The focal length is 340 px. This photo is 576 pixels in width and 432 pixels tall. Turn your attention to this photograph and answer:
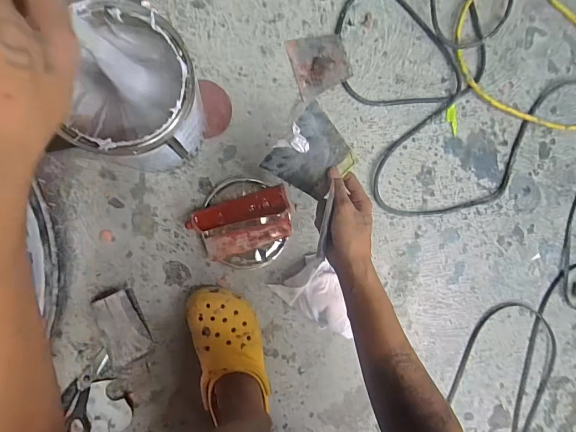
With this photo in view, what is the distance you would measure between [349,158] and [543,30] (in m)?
0.516

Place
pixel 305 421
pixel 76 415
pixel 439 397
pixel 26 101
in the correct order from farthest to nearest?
pixel 305 421
pixel 76 415
pixel 439 397
pixel 26 101

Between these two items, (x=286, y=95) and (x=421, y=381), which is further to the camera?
(x=286, y=95)

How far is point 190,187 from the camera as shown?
0.573 m

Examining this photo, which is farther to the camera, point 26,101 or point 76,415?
point 76,415

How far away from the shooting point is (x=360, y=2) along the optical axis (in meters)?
0.600

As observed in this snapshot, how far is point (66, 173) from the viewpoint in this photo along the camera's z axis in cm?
54.0

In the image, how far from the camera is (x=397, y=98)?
61.9 cm

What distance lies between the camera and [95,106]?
0.426 meters

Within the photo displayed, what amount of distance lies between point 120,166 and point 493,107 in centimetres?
67.0

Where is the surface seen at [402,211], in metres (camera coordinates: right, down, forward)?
(0.208, -0.008, 0.626)

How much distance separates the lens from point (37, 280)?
1.440 feet

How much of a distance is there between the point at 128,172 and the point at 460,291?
2.088ft

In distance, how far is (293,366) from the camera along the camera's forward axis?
2.028ft

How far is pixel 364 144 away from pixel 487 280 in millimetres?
355

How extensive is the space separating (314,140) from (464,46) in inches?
14.98

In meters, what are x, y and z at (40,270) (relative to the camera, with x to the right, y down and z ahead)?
(-0.317, 0.069, 0.440)

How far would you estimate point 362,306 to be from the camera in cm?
41.2

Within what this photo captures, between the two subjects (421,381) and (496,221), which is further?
(496,221)

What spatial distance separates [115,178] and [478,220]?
25.74 inches

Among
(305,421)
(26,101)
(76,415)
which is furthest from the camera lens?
(305,421)

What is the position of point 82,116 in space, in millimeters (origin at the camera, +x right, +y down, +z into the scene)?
(-253, -123, 425)

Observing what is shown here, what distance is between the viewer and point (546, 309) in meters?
0.689
